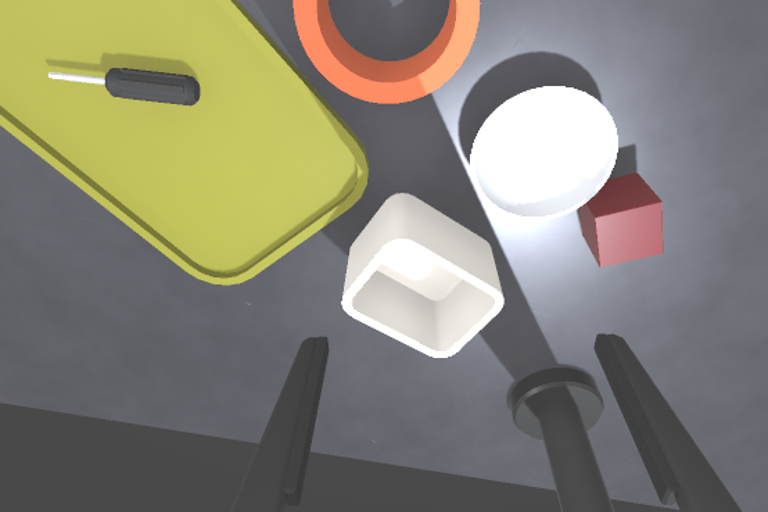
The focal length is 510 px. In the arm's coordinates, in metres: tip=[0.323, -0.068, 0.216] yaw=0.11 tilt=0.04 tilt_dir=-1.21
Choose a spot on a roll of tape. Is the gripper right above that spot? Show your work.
Roll of tape: pixel (345, 57)
Spot straight below the gripper: (426, 74)
Offset right in the picture ≈ -0.048 m
Offset up in the picture ≈ 0.006 m
Picture right, in the arm's axes = (cos(yaw), sin(yaw)) = (cos(0.11), sin(0.11)) = (0.994, 0.110)
Picture up, in the arm's axes = (-sin(yaw), cos(yaw)) = (-0.110, 0.994)
Move = offset right × picture right + offset up × picture up = -0.048 × (0.994, 0.110) + 0.006 × (-0.110, 0.994) = (-0.048, 0.001) m
New position = tip + move = (0.323, -0.068) + (-0.048, 0.001) = (0.275, -0.067) m
Distance to move = √((-0.048)² + 0.001²) = 0.048 m
Lined up (within 0.02 m)? 0.048 ≥ 0.02, so no
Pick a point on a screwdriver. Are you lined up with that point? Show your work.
Screwdriver: pixel (143, 85)
Spot straight below the gripper: (426, 74)
Offset right in the picture ≈ -0.179 m
Offset up in the picture ≈ -0.009 m
Picture right, in the arm's axes = (cos(yaw), sin(yaw)) = (cos(0.11), sin(0.11)) = (0.994, 0.110)
Picture up, in the arm's axes = (-sin(yaw), cos(yaw)) = (-0.110, 0.994)
Move = offset right × picture right + offset up × picture up = -0.179 × (0.994, 0.110) + (-0.009) × (-0.110, 0.994) = (-0.177, -0.029) m
New position = tip + move = (0.323, -0.068) + (-0.177, -0.029) = (0.146, -0.097) m
Distance to move = √((-0.177)² + (-0.029)²) = 0.179 m
Lined up (within 0.02 m)? 0.179 ≥ 0.02, so no
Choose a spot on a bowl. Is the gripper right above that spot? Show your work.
Bowl: pixel (544, 153)
Spot straight below the gripper: (426, 74)
Offset right in the picture ≈ 0.087 m
Offset up in the picture ≈ -0.071 m
Picture right, in the arm's axes = (cos(yaw), sin(yaw)) = (cos(0.11), sin(0.11)) = (0.994, 0.110)
Picture up, in the arm's axes = (-sin(yaw), cos(yaw)) = (-0.110, 0.994)
Move = offset right × picture right + offset up × picture up = 0.087 × (0.994, 0.110) + (-0.071) × (-0.110, 0.994) = (0.094, -0.061) m
New position = tip + move = (0.323, -0.068) + (0.094, -0.061) = (0.417, -0.129) m
Distance to move = √(0.094² + (-0.061)²) = 0.112 m
Lined up (within 0.02 m)? 0.112 ≥ 0.02, so no
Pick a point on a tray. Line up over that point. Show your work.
Tray: pixel (131, 10)
Spot straight below the gripper: (426, 74)
Offset right in the picture ≈ -0.183 m
Offset up in the picture ≈ 0.032 m
Picture right, in the arm's axes = (cos(yaw), sin(yaw)) = (cos(0.11), sin(0.11)) = (0.994, 0.110)
Picture up, in the arm's axes = (-sin(yaw), cos(yaw)) = (-0.110, 0.994)
Move = offset right × picture right + offset up × picture up = -0.183 × (0.994, 0.110) + 0.032 × (-0.110, 0.994) = (-0.185, 0.012) m
New position = tip + move = (0.323, -0.068) + (-0.185, 0.012) = (0.138, -0.056) m
Distance to move = √((-0.185)² + 0.012²) = 0.185 m
Lined up already (within 0.02 m)? 0.185 ≥ 0.02, so no
